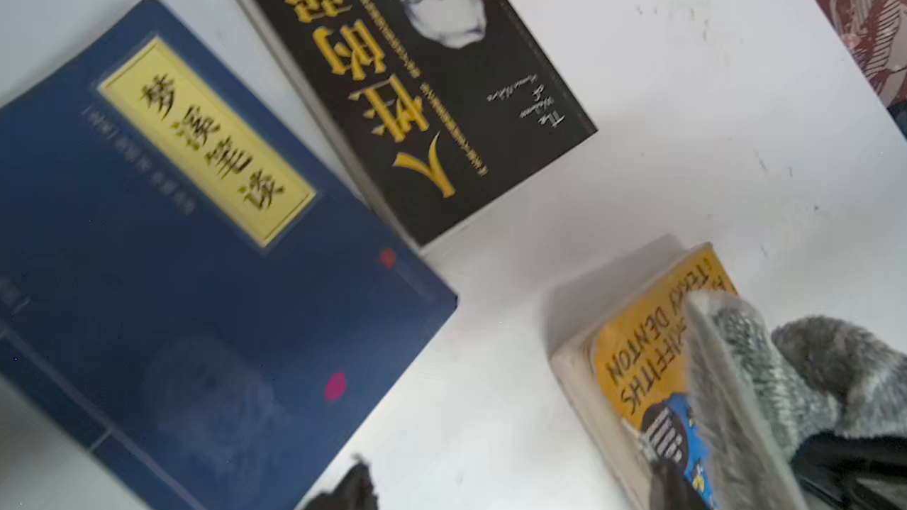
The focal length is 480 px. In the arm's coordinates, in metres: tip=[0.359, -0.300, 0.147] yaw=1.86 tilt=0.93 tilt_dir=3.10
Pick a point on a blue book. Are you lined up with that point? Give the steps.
Blue book: pixel (123, 233)
Going straight down, the gripper lands at: (385, 450)
Error right in the image ~ -0.115 m
Error up in the image ~ 0.078 m
Image right, in the arm's axes = (cos(yaw), sin(yaw)) = (cos(1.86), sin(1.86)) = (-0.285, 0.958)
Image up, in the arm's axes = (-sin(yaw), cos(yaw)) = (-0.958, -0.285)
Move = error right * image right + error up * image up = -0.115 * (-0.285, 0.958) + 0.078 * (-0.958, -0.285) = (-0.042, -0.132) m
New position = tip + move = (0.359, -0.300) + (-0.042, -0.132) = (0.317, -0.432) m
Length of the move = sqrt((-0.042)**2 + (-0.132)**2) = 0.139 m
Lined up (within 0.02 m)? 0.139 >= 0.02, so no
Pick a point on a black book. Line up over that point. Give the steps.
Black book: pixel (440, 100)
Going straight down, the gripper lands at: (385, 450)
Error right in the image ~ 0.013 m
Error up in the image ~ 0.168 m
Image right, in the arm's axes = (cos(yaw), sin(yaw)) = (cos(1.86), sin(1.86)) = (-0.285, 0.958)
Image up, in the arm's axes = (-sin(yaw), cos(yaw)) = (-0.958, -0.285)
Move = error right * image right + error up * image up = 0.013 * (-0.285, 0.958) + 0.168 * (-0.958, -0.285) = (-0.165, -0.035) m
New position = tip + move = (0.359, -0.300) + (-0.165, -0.035) = (0.194, -0.335) m
Length of the move = sqrt((-0.165)**2 + (-0.035)**2) = 0.169 m
Lined up before moving (within 0.02 m)? 0.169 >= 0.02, so no
